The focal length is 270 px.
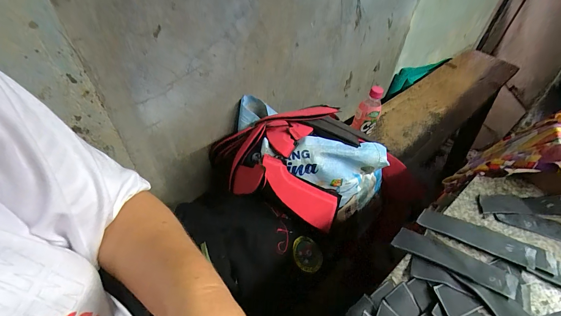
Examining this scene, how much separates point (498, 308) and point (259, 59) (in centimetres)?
57.9

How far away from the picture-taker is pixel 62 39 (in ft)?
1.123

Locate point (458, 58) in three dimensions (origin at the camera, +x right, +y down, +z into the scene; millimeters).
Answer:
(840, -470, 1282)

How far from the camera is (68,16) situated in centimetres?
37.1

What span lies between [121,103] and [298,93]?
0.462 m

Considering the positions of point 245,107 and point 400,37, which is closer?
point 245,107

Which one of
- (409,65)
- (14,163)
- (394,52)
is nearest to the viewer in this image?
(14,163)

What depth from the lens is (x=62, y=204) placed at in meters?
0.211

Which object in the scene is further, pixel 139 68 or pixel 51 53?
pixel 139 68

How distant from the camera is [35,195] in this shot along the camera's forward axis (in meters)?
0.197

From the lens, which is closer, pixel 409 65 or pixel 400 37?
pixel 400 37

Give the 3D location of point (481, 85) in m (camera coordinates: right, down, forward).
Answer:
(0.768, -0.277, 1.040)

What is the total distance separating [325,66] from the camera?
0.843 m

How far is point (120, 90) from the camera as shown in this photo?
466 mm

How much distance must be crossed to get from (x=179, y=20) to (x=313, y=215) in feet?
1.395

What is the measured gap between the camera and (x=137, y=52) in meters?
0.450

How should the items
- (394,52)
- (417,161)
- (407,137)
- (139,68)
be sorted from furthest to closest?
(394,52), (407,137), (417,161), (139,68)

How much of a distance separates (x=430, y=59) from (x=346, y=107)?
719 mm

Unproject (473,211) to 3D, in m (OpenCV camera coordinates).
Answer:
(0.244, 0.068, 0.344)

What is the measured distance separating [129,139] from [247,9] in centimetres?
34.5

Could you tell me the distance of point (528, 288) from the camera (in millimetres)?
280

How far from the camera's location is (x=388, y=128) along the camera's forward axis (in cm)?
89.2

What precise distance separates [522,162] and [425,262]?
0.215 meters
